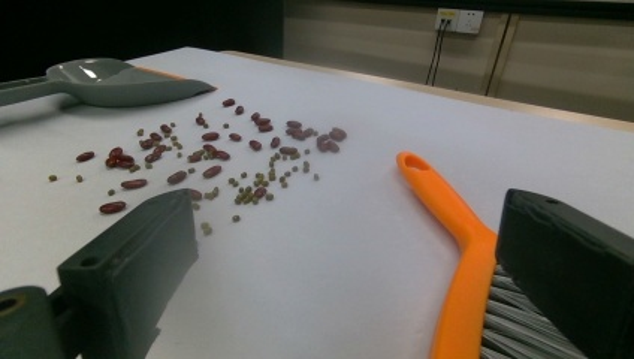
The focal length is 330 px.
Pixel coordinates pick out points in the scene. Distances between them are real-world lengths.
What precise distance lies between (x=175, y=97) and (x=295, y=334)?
0.339 m

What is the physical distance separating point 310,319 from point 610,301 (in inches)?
4.52

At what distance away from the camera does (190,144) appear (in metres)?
0.299

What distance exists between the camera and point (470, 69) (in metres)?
1.321

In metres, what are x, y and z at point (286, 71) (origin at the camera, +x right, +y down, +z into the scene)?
(-0.046, -0.169, 0.505)

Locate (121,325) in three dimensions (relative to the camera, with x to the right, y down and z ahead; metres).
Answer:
(-0.037, 0.028, 0.061)

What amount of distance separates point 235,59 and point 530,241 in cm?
57.7

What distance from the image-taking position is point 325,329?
146 millimetres

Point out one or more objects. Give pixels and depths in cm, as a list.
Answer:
- brush (471, 259): 16.4 cm

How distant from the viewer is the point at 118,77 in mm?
470

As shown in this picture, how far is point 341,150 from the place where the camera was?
288 mm

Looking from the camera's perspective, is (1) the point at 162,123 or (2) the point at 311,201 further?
(1) the point at 162,123

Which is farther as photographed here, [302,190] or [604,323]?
[302,190]

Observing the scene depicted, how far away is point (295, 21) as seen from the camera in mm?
1645

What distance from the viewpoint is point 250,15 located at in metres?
1.215

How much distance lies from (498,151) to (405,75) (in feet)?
4.155

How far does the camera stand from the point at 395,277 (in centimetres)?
17.1

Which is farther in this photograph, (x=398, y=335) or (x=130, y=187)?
(x=130, y=187)
